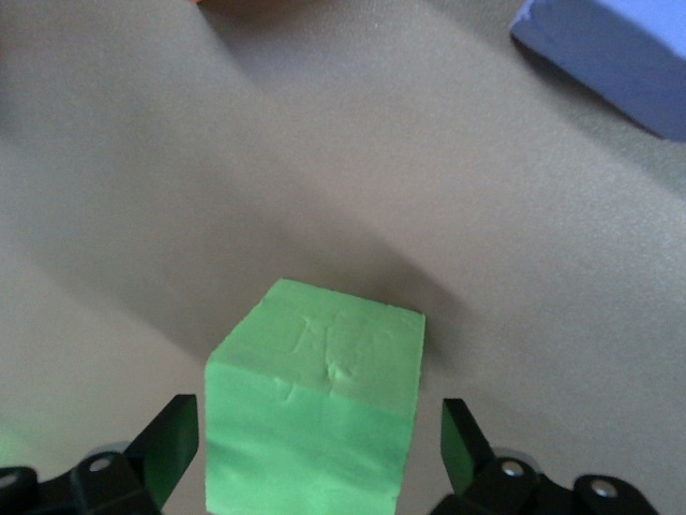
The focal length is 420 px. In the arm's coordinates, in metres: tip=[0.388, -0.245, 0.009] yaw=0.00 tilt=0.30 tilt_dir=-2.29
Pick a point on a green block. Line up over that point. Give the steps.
Green block: at (317, 414)
Spot straight below the gripper: (320, 419)
Gap right in the image ~ 0.013 m
Gap up in the image ~ 0.036 m
Image right, in the arm's axes = (cos(yaw), sin(yaw)) = (cos(0.00), sin(0.00)) = (1.000, 0.000)
Image up, in the arm's axes = (-sin(yaw), cos(yaw)) = (0.000, 1.000)
Move = gap right * image right + gap up * image up = 0.013 * (1.000, 0.000) + 0.036 * (0.000, 1.000) = (0.013, 0.036) m
Target = tip + move = (0.388, -0.245) + (0.013, 0.036) = (0.401, -0.209) m
Distance to move = sqrt(0.013**2 + 0.036**2) = 0.038 m
Lined up to begin with (within 0.02 m)? 0.038 >= 0.02, so no
